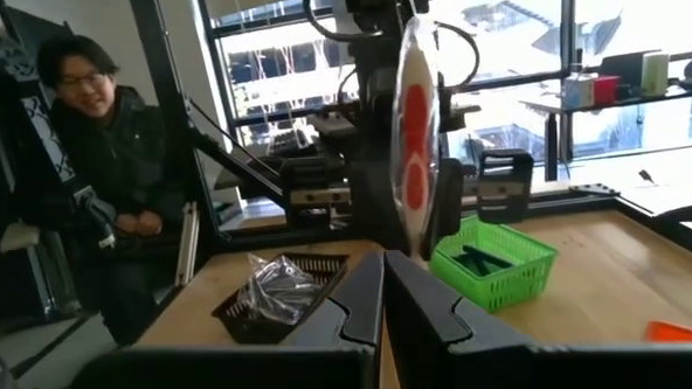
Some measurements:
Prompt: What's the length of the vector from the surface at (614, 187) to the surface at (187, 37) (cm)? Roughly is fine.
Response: 327

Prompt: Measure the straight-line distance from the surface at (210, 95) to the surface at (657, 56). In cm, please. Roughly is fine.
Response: 308

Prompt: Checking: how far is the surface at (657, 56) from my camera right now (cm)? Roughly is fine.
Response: 199

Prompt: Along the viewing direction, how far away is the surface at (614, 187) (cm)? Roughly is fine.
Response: 67

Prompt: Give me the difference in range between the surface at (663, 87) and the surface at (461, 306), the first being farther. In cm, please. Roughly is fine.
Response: 193

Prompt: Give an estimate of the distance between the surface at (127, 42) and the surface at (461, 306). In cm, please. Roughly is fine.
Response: 347

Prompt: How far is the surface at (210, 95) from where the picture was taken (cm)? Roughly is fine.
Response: 322

